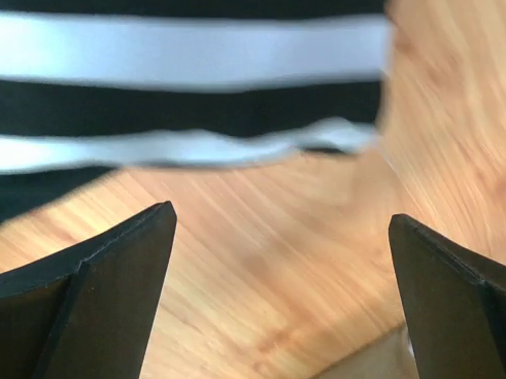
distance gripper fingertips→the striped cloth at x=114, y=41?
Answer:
Around 9.1 centimeters, I'd say.
